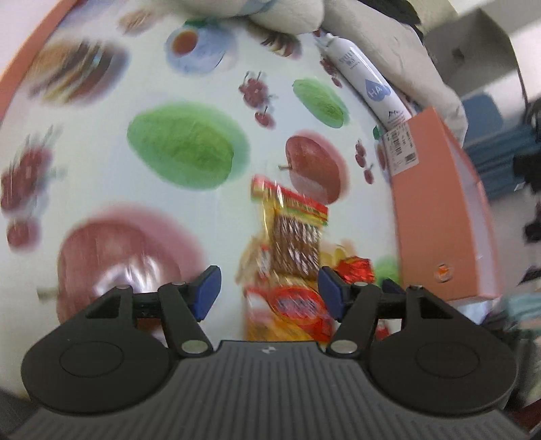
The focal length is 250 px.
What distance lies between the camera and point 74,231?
122 millimetres

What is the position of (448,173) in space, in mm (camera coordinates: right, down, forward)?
(252, -56, 291)

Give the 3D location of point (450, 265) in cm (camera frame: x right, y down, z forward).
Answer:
(22.8, 6.7, 25.7)

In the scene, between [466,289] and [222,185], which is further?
[466,289]

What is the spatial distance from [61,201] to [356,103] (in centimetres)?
44.0

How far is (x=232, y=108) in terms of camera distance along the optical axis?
237mm

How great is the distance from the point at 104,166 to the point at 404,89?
2.248 feet

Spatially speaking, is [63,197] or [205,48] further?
[205,48]

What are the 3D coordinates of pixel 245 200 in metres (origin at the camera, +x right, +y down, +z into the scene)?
(-0.021, -0.011, 0.212)

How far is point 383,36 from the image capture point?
0.481m

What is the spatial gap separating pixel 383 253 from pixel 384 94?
0.921 feet

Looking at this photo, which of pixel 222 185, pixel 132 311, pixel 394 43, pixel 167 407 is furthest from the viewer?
pixel 394 43

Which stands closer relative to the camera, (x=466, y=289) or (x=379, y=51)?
(x=466, y=289)

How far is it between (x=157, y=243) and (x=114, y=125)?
100 millimetres

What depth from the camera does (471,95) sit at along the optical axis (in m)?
1.377

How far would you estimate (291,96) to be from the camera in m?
0.297

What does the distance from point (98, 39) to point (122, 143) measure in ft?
0.458

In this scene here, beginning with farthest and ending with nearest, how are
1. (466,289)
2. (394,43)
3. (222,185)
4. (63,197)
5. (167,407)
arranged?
(394,43) → (466,289) → (222,185) → (63,197) → (167,407)

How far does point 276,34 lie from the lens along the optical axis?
32.9 cm

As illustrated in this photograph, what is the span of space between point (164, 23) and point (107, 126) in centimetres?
16.5

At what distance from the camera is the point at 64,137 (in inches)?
5.22

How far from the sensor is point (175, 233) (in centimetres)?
16.7

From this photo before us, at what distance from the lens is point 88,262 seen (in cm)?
12.2
